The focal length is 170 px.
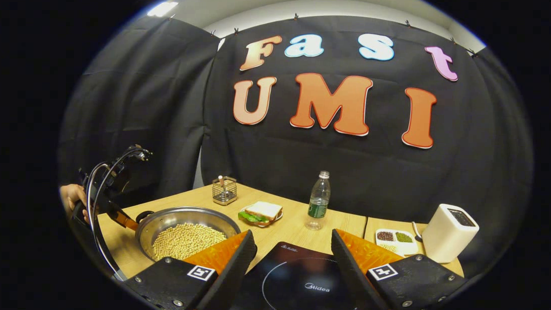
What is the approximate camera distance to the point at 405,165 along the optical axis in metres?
0.53

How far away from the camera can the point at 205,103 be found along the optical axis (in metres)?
1.06

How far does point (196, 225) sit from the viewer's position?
1.313ft

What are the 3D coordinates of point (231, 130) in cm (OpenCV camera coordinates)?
(-27.9, -17.6, 99.3)

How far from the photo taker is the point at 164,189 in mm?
906

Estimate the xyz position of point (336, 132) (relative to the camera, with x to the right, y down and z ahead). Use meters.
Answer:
(0.270, -0.118, 0.678)

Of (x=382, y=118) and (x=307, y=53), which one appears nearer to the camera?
(x=382, y=118)

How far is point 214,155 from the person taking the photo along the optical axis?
108.7 centimetres

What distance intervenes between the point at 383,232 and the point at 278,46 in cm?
116.6

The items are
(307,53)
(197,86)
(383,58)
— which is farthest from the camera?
(197,86)

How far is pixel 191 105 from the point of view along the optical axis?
94.9 cm

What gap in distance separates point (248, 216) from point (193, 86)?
1000 mm

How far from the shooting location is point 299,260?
27.6 cm

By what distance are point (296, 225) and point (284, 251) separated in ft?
0.69

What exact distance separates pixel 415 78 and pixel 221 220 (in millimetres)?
999

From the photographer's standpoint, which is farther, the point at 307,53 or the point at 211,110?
the point at 211,110

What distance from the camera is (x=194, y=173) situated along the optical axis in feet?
3.56
